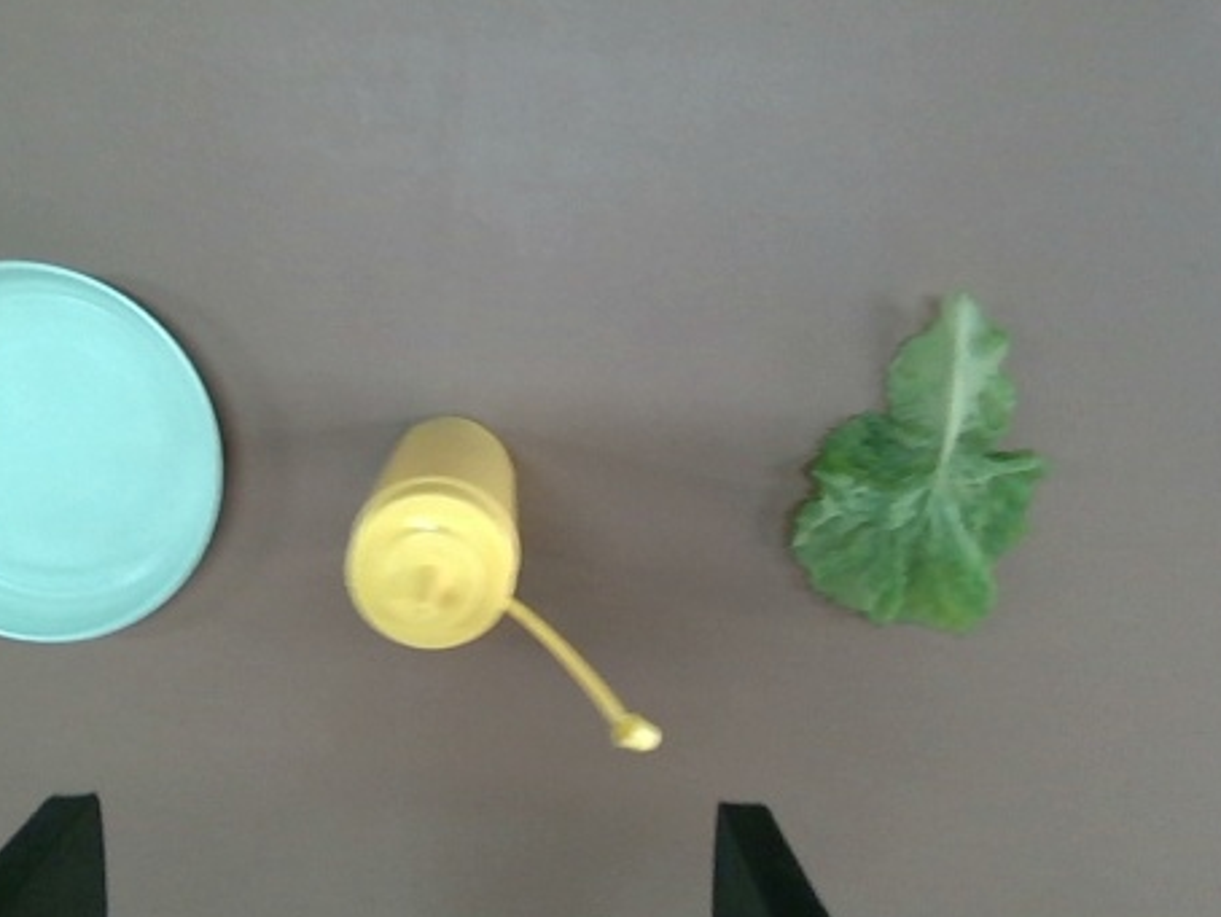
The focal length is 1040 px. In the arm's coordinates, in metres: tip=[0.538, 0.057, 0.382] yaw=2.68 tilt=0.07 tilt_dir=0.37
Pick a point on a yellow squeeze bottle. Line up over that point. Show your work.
Yellow squeeze bottle: pixel (431, 566)
Where the gripper would land: (484, 502)
Offset right in the image ≈ -0.018 m
Offset up in the image ≈ -0.019 m
Image right, in the arm's axes = (cos(yaw), sin(yaw)) = (cos(2.68), sin(2.68)) = (-0.895, 0.445)
Image up, in the arm's axes = (-sin(yaw), cos(yaw)) = (-0.445, -0.895)
Move = offset right × image right + offset up × image up = -0.018 × (-0.895, 0.445) + (-0.019) × (-0.445, -0.895) = (0.025, 0.009) m
Target = tip + move = (0.538, 0.057) + (0.025, 0.009) = (0.563, 0.066) m
Length of the move = √(0.025² + 0.009²) = 0.027 m
Already lined up (within 0.02 m)? 0.027 ≥ 0.02, so no
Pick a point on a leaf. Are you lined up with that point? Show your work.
Leaf: pixel (915, 512)
Where the gripper would land: (484, 502)
Offset right in the image ≈ 0.212 m
Offset up in the image ≈ -0.035 m
Image right, in the arm's axes = (cos(yaw), sin(yaw)) = (cos(2.68), sin(2.68)) = (-0.895, 0.445)
Image up, in the arm's axes = (-sin(yaw), cos(yaw)) = (-0.445, -0.895)
Move = offset right × image right + offset up × image up = 0.212 × (-0.895, 0.445) + (-0.035) × (-0.445, -0.895) = (-0.174, 0.126) m
Target = tip + move = (0.538, 0.057) + (-0.174, 0.126) = (0.364, 0.183) m
Length of the move = √((-0.174)² + 0.126²) = 0.215 m
Lined up (within 0.02 m)? 0.215 ≥ 0.02, so no
